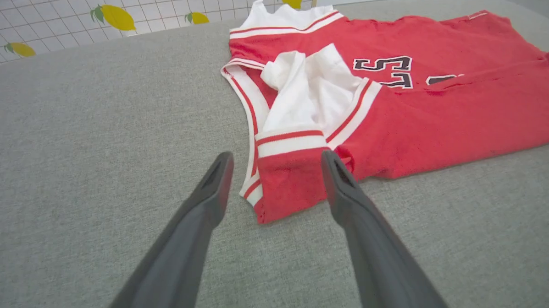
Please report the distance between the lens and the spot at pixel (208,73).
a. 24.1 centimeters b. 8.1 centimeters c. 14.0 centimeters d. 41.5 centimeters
a
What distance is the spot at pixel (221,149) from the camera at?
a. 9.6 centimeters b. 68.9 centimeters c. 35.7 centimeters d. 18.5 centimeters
d
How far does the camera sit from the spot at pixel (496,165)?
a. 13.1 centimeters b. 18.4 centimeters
b
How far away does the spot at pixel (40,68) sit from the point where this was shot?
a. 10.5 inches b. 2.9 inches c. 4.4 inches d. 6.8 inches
a
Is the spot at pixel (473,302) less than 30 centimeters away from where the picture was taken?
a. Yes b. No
a
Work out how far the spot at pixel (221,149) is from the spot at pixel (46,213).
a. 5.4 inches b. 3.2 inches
a
